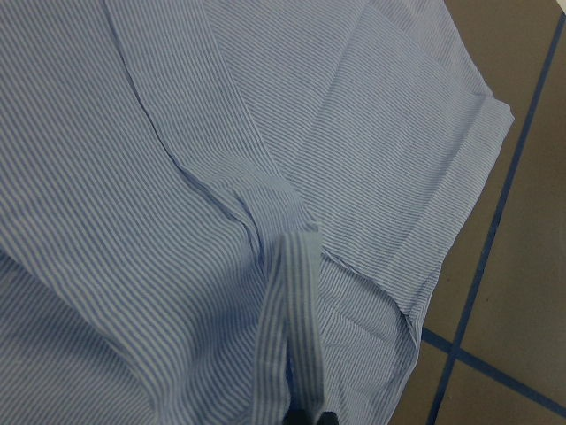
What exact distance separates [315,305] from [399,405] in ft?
0.68

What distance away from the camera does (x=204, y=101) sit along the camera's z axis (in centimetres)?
24.8

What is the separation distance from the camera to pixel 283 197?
268 millimetres

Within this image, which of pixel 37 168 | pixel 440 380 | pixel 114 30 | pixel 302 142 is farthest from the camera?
pixel 440 380

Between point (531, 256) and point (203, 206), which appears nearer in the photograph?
point (203, 206)

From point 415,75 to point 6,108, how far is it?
285 millimetres

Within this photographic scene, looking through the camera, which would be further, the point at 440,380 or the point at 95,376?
the point at 440,380

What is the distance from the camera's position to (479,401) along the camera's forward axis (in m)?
0.36

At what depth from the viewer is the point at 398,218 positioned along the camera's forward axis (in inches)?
12.39

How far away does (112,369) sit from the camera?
0.712ft

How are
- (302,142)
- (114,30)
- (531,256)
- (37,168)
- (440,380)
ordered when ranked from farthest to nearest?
(531,256)
(440,380)
(302,142)
(114,30)
(37,168)

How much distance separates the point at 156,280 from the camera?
228mm

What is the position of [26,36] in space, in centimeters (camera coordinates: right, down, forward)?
(-12.9, -9.0, 20.5)

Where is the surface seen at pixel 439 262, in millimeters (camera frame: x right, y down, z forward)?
(124, 38, 325)

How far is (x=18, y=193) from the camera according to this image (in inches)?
7.90

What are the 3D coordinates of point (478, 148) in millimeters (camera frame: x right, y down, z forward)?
(170, -58, 359)

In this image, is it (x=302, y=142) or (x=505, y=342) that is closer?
(x=302, y=142)

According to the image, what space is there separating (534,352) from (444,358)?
130mm

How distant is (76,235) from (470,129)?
1.042ft

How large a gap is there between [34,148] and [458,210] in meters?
0.30

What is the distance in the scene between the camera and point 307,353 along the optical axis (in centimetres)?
15.7

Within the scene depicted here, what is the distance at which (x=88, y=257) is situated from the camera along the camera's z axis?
214 mm
